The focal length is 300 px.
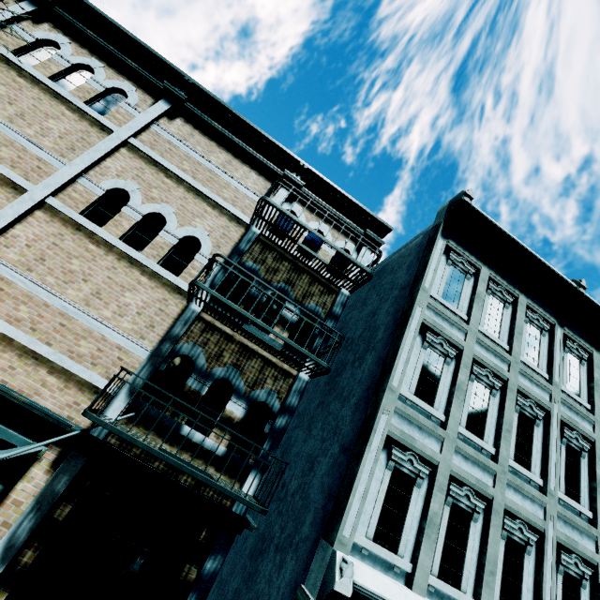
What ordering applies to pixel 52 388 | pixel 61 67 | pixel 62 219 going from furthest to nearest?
pixel 61 67, pixel 62 219, pixel 52 388

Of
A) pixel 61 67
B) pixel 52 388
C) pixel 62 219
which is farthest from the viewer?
pixel 61 67

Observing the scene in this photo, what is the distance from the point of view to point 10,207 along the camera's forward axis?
239 inches

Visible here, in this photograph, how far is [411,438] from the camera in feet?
21.4

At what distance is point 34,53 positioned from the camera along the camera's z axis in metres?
7.73

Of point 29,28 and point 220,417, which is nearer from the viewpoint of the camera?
point 220,417

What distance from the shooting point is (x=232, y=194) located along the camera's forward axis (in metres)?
8.27

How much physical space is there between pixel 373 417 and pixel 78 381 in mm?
5911

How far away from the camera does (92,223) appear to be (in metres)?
6.60

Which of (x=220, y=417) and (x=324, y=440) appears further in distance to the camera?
(x=324, y=440)

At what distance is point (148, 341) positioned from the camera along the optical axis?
6.30 meters

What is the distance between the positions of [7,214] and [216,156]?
16.0 feet

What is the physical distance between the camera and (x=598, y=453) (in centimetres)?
848

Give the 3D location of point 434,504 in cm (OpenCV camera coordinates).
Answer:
(278, 423, 620)

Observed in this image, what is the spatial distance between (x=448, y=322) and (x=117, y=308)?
8104 millimetres

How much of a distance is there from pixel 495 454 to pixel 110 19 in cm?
1524

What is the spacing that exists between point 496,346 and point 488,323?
78 cm

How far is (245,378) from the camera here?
6754mm

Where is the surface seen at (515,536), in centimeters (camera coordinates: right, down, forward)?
(489, 538, 681)

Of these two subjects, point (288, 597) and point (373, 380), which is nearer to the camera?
point (288, 597)

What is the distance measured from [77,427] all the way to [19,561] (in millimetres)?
1953

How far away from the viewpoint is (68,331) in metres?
5.85

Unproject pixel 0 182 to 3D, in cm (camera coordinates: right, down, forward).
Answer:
(-628, -247, 629)
